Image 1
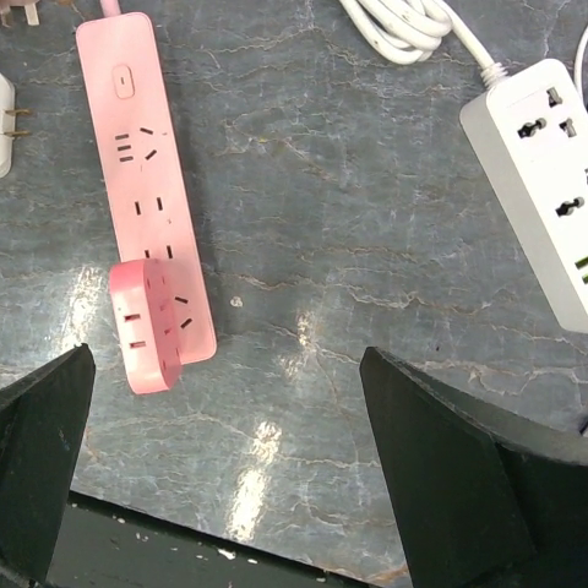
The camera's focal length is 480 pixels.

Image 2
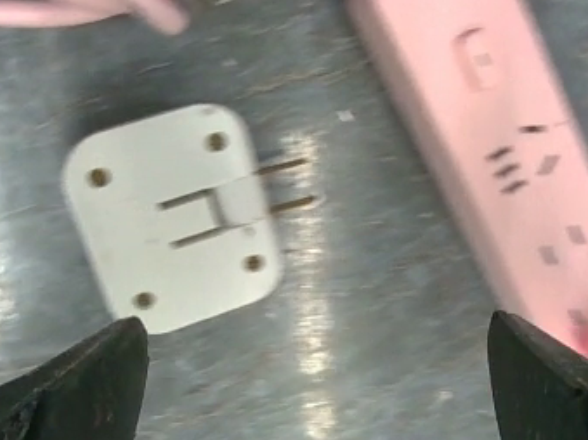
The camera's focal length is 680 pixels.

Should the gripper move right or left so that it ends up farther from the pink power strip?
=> left
